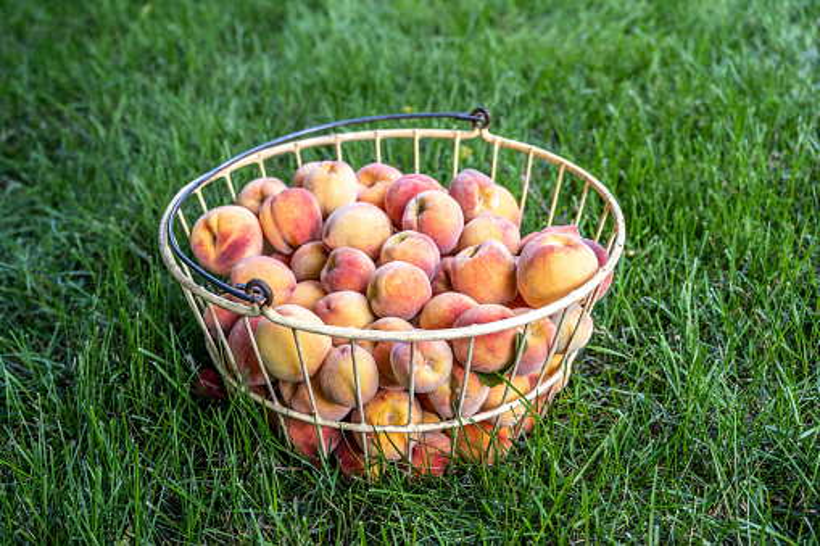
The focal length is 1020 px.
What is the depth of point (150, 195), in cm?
130.5
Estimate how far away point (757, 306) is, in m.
1.064
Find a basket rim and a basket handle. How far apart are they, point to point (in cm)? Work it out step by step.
Basket rim: pixel (403, 334), depth ≈ 78.8 cm
Basket handle: pixel (258, 284), depth ≈ 78.4 cm
Gap across the image ≈ 11.8 cm
Depth gap = 78.8 − 78.4 = 0.4 cm
Distance = √(gap across the image² + depth gap²) = √(11.8² + 0.4²) = 11.8 cm
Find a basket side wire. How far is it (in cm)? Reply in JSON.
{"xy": [360, 401], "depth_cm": 84.1}
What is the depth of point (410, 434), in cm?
88.6
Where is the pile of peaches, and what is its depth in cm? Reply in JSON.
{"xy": [397, 287], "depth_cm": 88.1}
